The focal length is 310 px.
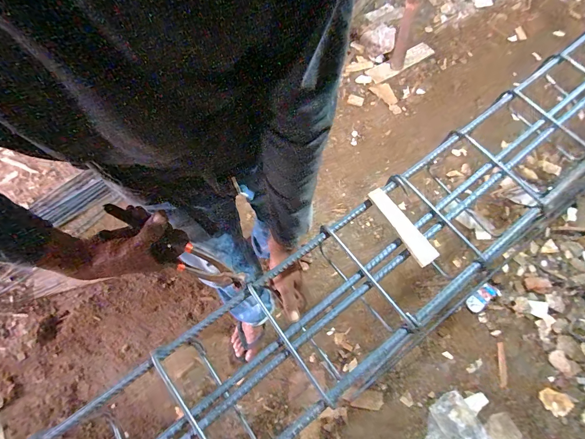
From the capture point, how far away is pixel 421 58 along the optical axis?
154.0cm

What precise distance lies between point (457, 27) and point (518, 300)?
140.9cm

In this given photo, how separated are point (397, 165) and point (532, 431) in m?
1.082

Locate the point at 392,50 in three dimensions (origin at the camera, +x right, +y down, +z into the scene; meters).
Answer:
(0.519, -0.874, 1.575)

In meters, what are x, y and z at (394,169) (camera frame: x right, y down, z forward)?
(0.463, -0.228, 1.380)

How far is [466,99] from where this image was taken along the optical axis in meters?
1.543

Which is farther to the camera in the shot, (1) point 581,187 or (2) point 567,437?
(1) point 581,187

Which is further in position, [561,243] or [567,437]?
[561,243]

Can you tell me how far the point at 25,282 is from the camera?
1214 mm

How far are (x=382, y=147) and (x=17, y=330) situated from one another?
165.8 cm

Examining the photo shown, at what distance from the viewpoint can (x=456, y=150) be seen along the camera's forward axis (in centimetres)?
138.9

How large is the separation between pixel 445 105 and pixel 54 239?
5.548ft

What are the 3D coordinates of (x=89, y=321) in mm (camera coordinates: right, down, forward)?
(-775, 391, 1185)

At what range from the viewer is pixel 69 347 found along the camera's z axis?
1163 millimetres

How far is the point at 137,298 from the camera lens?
120.2cm

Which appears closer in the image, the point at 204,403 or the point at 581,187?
the point at 204,403

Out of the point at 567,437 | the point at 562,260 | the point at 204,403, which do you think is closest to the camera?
the point at 204,403

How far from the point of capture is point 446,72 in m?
1.609

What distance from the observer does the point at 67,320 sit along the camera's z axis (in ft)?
3.914

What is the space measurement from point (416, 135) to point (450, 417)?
115.5 centimetres

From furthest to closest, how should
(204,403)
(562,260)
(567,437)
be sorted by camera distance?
(562,260) > (567,437) > (204,403)

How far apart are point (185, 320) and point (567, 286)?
1459 mm

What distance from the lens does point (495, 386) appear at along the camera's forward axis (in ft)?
3.643
